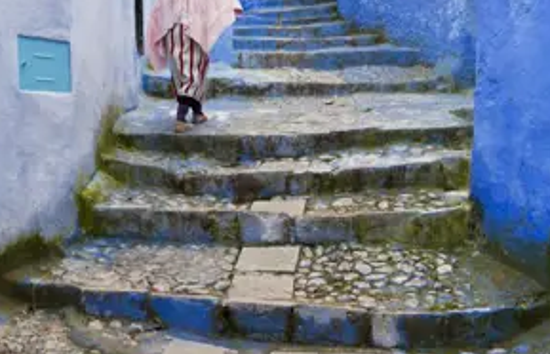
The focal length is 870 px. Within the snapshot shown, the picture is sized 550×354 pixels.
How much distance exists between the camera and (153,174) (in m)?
6.50

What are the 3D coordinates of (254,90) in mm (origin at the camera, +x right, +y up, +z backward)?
(-232, 950, -9571)

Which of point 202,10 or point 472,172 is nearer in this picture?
point 472,172

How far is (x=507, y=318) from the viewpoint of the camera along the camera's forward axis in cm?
455

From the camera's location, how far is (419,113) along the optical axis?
7.94m

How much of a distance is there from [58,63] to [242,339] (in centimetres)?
225

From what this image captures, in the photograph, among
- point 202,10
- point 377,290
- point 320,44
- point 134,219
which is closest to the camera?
point 377,290

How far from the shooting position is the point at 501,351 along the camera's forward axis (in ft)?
14.6

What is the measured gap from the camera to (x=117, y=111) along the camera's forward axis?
7427mm

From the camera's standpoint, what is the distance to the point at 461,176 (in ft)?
20.4

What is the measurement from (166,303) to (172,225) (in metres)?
1.06

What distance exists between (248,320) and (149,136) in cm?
276

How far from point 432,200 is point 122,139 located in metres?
2.71

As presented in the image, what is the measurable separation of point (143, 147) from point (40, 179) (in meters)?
1.62

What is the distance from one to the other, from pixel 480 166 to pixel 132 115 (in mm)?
3704

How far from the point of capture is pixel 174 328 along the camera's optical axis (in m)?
4.83

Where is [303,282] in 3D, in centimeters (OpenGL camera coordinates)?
(17, -62, -505)

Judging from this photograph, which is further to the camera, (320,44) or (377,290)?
(320,44)

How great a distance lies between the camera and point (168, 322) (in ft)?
15.9

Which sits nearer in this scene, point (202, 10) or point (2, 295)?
point (2, 295)

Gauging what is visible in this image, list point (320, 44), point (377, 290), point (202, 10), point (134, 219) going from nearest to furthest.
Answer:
point (377, 290) → point (134, 219) → point (202, 10) → point (320, 44)

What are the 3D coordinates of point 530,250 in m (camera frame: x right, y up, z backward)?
(1.46, -0.42, -4.95)

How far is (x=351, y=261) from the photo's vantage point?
5.32 metres
